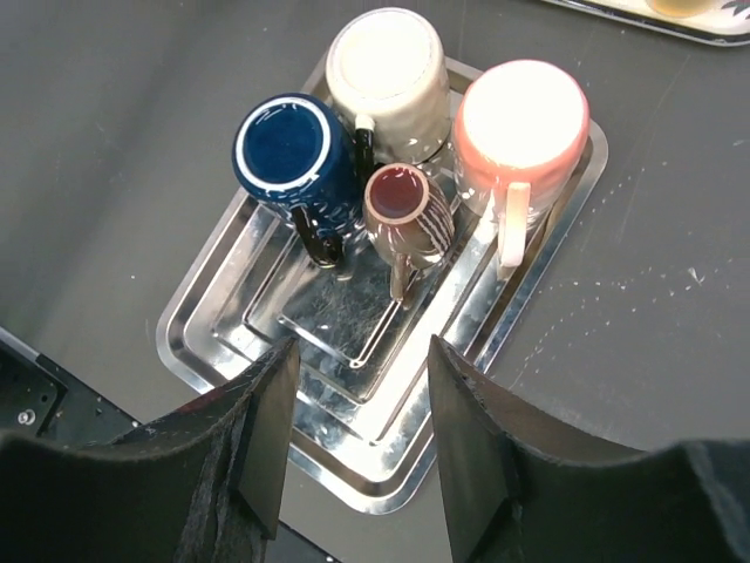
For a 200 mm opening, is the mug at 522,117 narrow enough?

Yes.

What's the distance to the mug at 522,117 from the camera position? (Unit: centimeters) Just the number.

28.2

